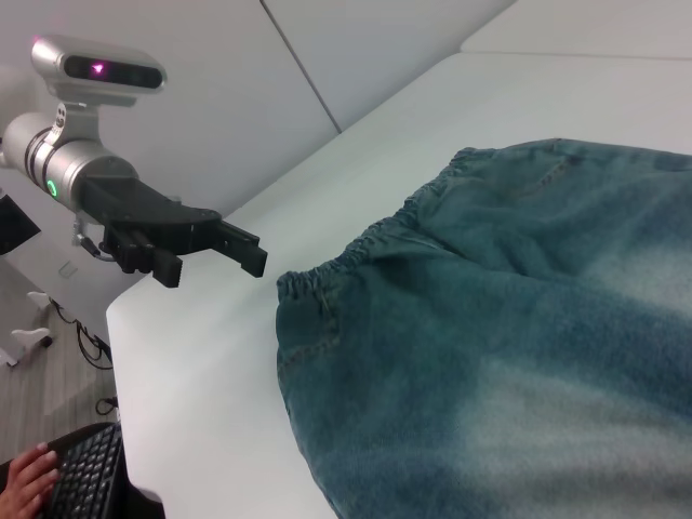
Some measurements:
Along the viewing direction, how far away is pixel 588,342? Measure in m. 0.371
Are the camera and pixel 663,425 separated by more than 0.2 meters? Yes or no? yes
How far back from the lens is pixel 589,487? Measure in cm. 30.9
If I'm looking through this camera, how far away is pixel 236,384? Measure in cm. 55.0
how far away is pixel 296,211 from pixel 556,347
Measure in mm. 457
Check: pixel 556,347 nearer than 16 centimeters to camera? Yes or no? no
